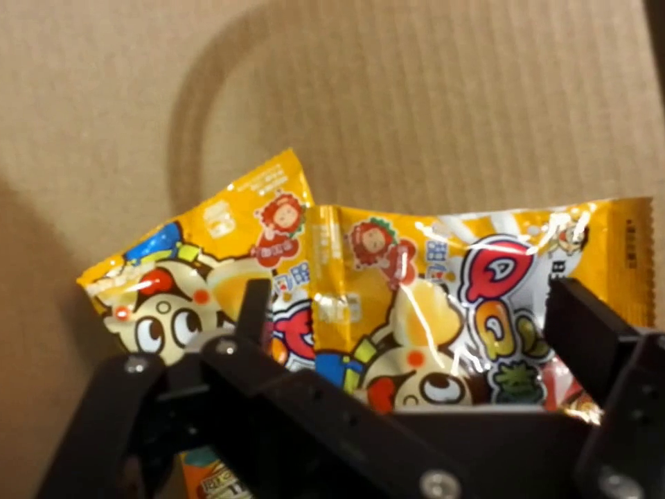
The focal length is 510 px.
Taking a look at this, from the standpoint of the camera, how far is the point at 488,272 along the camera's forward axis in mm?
171

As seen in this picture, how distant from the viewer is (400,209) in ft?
0.603

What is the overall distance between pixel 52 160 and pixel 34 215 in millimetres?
23

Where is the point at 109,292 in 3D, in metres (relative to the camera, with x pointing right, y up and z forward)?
(-0.080, -0.016, 0.180)

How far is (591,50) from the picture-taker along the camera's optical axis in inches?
6.92

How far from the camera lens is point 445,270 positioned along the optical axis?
6.79 inches

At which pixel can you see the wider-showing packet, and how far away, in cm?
[427,276], 17.3 cm

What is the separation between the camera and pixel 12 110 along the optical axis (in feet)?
0.647

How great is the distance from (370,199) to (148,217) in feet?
0.280

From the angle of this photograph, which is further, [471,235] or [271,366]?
[471,235]

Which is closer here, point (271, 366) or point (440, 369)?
point (271, 366)

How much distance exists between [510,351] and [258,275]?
0.089 meters

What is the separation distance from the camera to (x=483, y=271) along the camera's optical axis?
171 millimetres

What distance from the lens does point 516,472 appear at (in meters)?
0.083

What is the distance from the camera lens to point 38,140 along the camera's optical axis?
0.645 feet

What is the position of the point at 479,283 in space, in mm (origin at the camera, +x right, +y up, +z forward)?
(49, -11, 171)

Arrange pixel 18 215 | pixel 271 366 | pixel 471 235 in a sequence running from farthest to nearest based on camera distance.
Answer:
pixel 18 215, pixel 471 235, pixel 271 366

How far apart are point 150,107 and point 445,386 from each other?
14.8 centimetres
